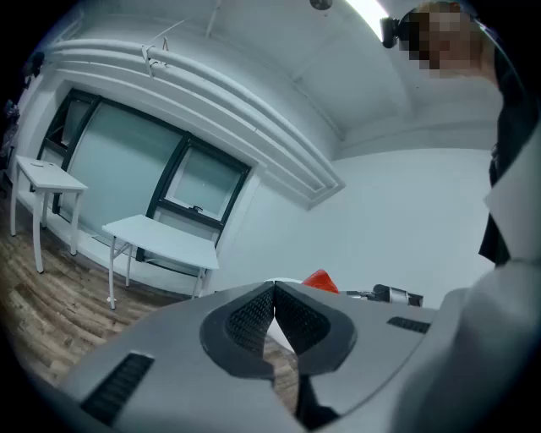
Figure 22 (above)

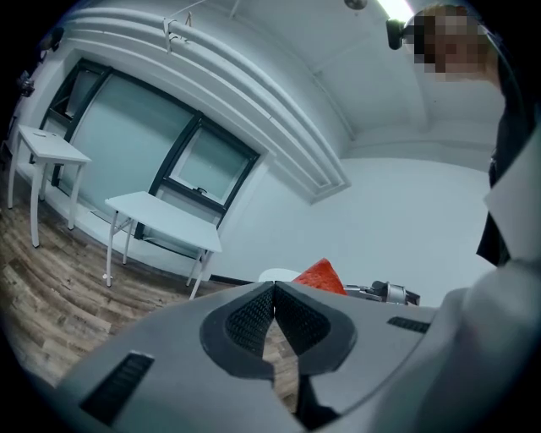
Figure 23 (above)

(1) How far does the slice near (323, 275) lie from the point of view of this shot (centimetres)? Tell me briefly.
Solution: The camera is 15.5 centimeters from the slice near (323, 275).
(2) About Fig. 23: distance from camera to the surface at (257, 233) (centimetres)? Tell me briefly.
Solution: Looks like 162.2 centimeters.
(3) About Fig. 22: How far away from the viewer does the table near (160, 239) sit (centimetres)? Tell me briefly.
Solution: 73.5 centimeters, roughly.
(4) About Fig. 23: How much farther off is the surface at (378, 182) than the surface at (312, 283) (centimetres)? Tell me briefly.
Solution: Estimated 107.8 centimeters.
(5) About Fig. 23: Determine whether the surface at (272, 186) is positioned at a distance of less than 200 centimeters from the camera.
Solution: Yep
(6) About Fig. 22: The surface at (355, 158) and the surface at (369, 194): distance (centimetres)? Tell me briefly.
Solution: Around 67.8 centimeters.
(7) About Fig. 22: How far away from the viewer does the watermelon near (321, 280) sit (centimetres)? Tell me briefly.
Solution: Somewhere near 14.8 centimeters.
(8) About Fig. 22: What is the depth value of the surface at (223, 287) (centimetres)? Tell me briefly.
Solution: Looks like 144.2 centimeters.
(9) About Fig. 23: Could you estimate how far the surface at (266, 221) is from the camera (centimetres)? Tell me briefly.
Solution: Its depth is about 163.7 centimeters.
